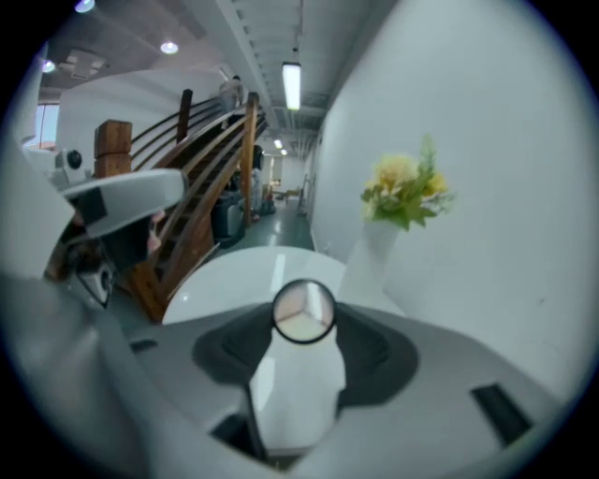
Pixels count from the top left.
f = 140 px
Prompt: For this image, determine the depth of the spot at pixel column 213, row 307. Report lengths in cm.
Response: 26.8 cm

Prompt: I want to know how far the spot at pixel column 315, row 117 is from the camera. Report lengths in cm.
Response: 268.3 cm

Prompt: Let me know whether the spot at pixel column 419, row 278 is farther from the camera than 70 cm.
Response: no

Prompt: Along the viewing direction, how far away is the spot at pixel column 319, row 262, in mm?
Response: 494 mm

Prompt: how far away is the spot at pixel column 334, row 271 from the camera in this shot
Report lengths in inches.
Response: 17.8 in

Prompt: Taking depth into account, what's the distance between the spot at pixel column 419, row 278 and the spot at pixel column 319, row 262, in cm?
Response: 32.1 cm

